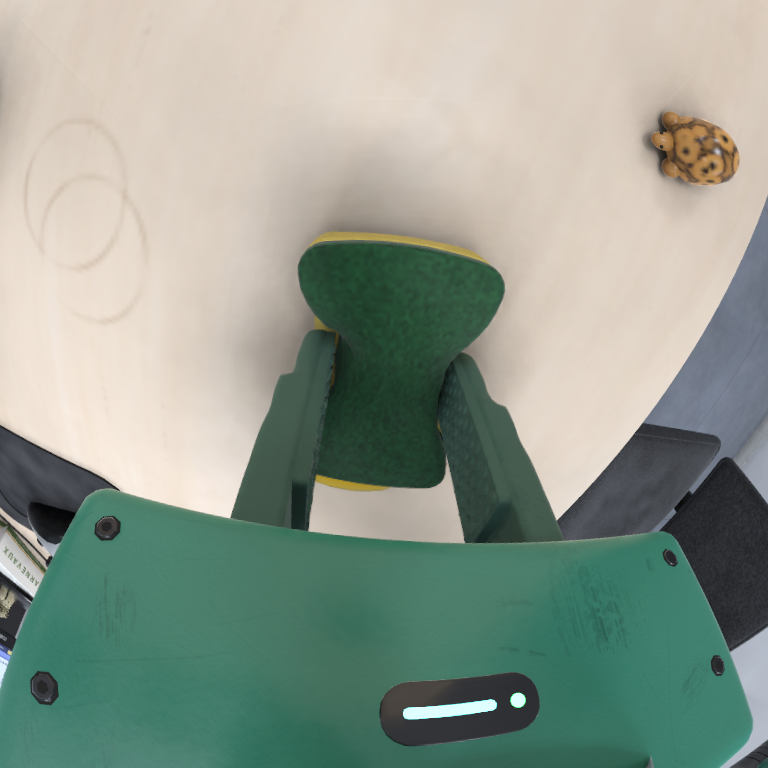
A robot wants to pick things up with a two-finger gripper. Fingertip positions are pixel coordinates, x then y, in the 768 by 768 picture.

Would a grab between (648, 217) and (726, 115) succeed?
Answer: Yes

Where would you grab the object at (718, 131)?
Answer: [[675, 89], [684, 208]]

